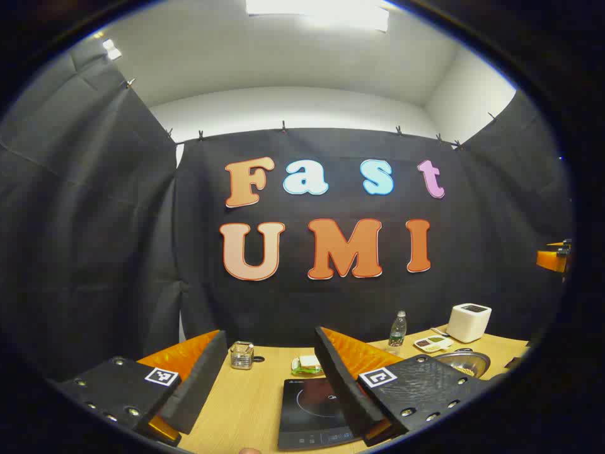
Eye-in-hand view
Input: Compared with the point at (287, 138), is the point at (439, 221) farther from the camera? Return JSON.
Output: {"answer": false}
Input: Checking: how far is the point at (439, 243) from my camera right now? Use inches. Return JSON.
Output: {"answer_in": 39.9}
Input: Depth to the point at (228, 153), please. Use inches. Return JSON.
Output: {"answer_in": 48.2}
Input: What's the camera depth reading for the point at (251, 263)? Use inches. Return JSON.
Output: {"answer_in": 39.4}
